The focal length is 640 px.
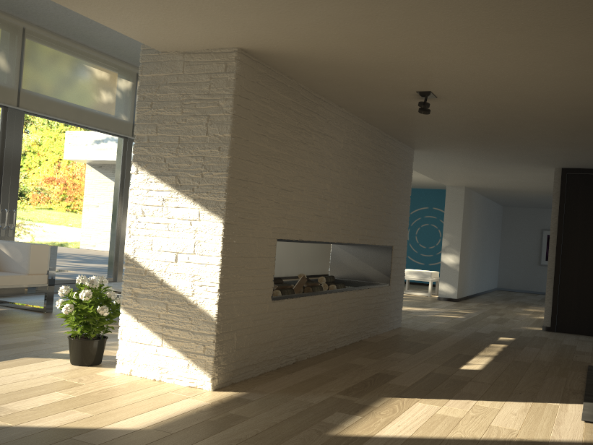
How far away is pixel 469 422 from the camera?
131 inches

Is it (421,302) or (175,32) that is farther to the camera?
(421,302)

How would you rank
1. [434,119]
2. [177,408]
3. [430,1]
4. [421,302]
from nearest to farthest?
[430,1] → [177,408] → [434,119] → [421,302]

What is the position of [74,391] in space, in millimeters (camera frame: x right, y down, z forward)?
(-1173, 897, 3429)

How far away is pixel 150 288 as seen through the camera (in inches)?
152

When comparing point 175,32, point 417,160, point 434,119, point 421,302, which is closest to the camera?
point 175,32

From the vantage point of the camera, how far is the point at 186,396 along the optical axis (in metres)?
3.49

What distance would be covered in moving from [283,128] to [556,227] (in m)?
4.63

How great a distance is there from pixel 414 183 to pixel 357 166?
27.1 ft

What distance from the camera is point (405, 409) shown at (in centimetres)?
349

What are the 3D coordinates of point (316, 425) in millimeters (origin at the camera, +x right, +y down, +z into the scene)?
(99, 987, 3105)

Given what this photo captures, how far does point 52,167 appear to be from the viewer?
25.5 ft

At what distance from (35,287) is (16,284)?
0.22 meters

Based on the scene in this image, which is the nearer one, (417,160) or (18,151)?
(18,151)

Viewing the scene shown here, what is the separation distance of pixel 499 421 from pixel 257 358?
152cm

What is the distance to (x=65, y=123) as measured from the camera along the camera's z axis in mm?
7911

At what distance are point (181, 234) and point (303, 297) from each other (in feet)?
4.06

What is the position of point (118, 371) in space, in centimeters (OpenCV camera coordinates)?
(-108, 90, 392)

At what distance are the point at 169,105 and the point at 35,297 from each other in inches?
170

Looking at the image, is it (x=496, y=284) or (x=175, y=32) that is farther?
(x=496, y=284)

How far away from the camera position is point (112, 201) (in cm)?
871

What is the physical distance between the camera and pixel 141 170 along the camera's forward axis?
12.9 ft

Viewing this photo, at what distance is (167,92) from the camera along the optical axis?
3.86 m
